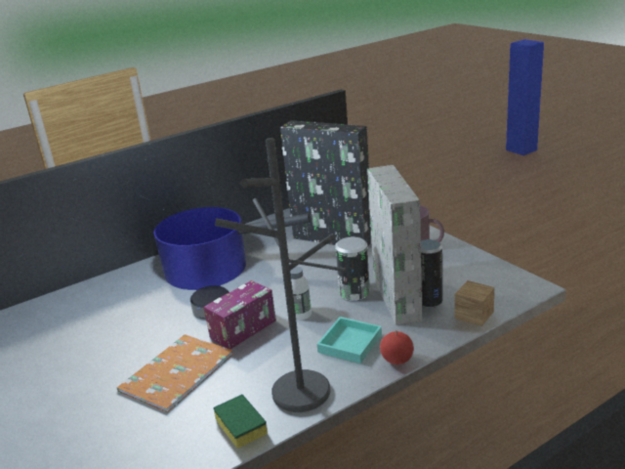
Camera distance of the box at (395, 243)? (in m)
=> Somewhere near 1.26m.
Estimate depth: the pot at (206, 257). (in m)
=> It's 1.50m away.
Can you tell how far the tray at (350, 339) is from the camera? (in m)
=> Maybe 1.31m.
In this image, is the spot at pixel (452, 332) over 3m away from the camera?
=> no
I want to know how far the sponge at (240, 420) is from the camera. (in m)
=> The camera is 1.10m from the sponge at (240, 420).
